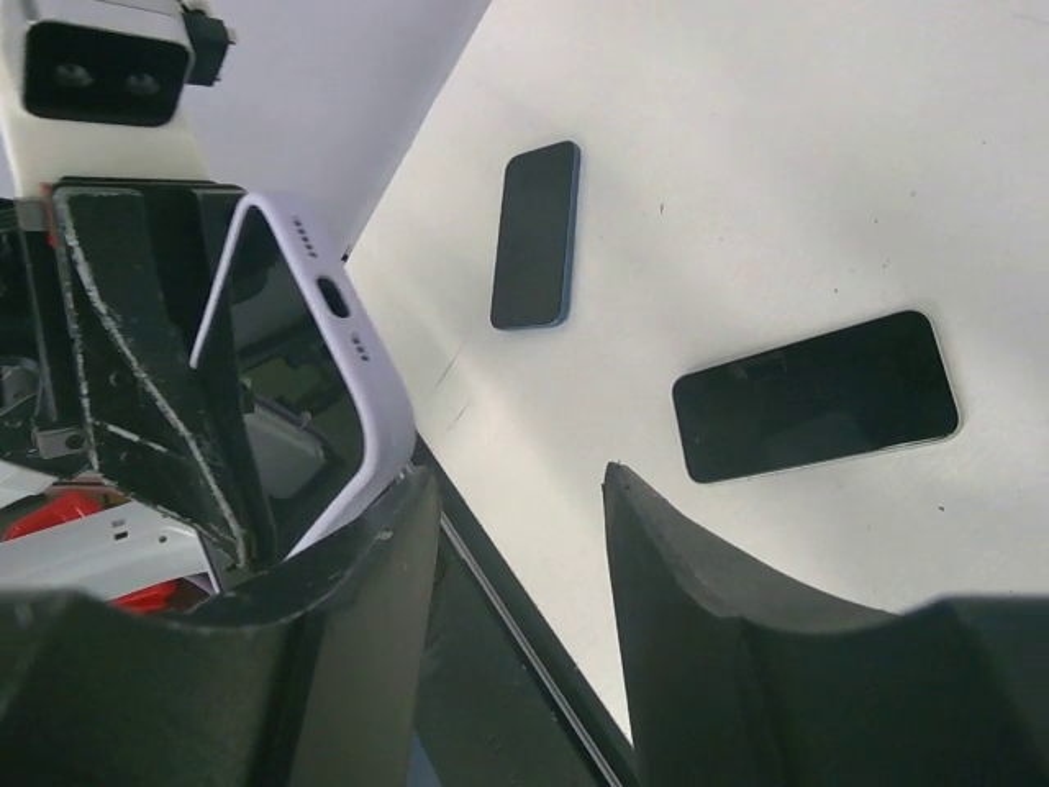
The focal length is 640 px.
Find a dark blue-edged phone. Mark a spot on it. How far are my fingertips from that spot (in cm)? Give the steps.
Where the fingertips would meet: at (520, 477), depth ≈ 14.9 cm
Dark blue-edged phone: at (541, 184), depth ≈ 49.8 cm
Forward = object depth - fingertip depth = 49.8 - 14.9 = 34.9 cm
Right of the fingertips ≈ 1.4 cm
Down from the fingertips ≈ -18.7 cm
Distance = sqrt(forward^2 + right^2 + down^2) = sqrt(34.9^2 + 1.4^2 + (-18.7)^2) = 39.6 cm
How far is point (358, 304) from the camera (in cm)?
14.0
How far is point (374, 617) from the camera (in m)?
0.087
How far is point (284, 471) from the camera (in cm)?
19.5
